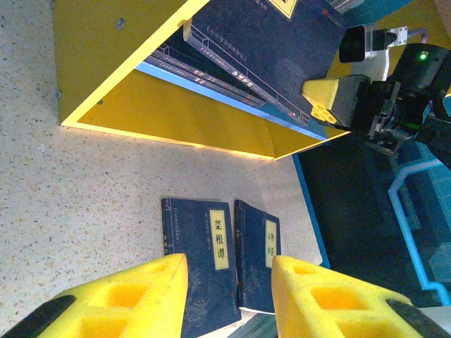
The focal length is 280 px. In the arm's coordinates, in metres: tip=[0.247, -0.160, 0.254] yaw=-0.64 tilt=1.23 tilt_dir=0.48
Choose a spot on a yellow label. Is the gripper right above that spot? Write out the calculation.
Yellow label: pixel (216, 215)
Where the gripper would land: (6, 302)
Gap right in the picture ≈ 0.239 m
Gap up in the picture ≈ 0.146 m
Picture right, in the arm's axes = (cos(yaw), sin(yaw)) = (cos(-0.64), sin(-0.64)) = (0.802, -0.597)
Picture up, in the arm's axes = (-sin(yaw), cos(yaw)) = (0.597, 0.802)
Move = gap right · picture right + gap up · picture up = 0.239 · (0.802, -0.597) + 0.146 · (0.597, 0.802) = (0.279, -0.026) m
Goal = tip + move = (0.247, -0.160) + (0.279, -0.026) = (0.526, -0.186) m
Distance to move = √(0.279² + (-0.026)²) = 0.280 m
Lined up (within 0.02 m)? 0.280 ≥ 0.02, so no
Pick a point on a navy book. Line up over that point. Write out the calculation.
Navy book: pixel (257, 228)
Where the gripper would land: (6, 302)
Gap right in the picture ≈ 0.355 m
Gap up in the picture ≈ 0.153 m
Picture right, in the arm's axes = (cos(yaw), sin(yaw)) = (cos(-0.64), sin(-0.64)) = (0.802, -0.597)
Picture up, in the arm's axes = (-sin(yaw), cos(yaw)) = (0.597, 0.802)
Move = gap right · picture right + gap up · picture up = 0.355 · (0.802, -0.597) + 0.153 · (0.597, 0.802) = (0.376, -0.089) m
Goal = tip + move = (0.247, -0.160) + (0.376, -0.089) = (0.623, -0.249) m
Distance to move = √(0.376² + (-0.089)²) = 0.386 m
Lined up before moving (within 0.02 m)? 0.386 ≥ 0.02, so no
